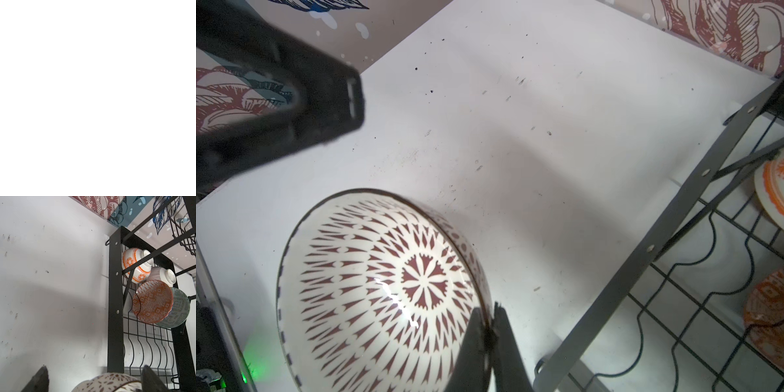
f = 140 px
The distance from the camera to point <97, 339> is 0.345 m.
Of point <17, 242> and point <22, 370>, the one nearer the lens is point <22, 370>.
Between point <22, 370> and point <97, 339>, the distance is 0.164 m.
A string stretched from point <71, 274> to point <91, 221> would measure 0.207 m.
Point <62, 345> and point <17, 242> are 0.223 m apart.
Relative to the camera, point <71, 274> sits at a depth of 0.354 m.
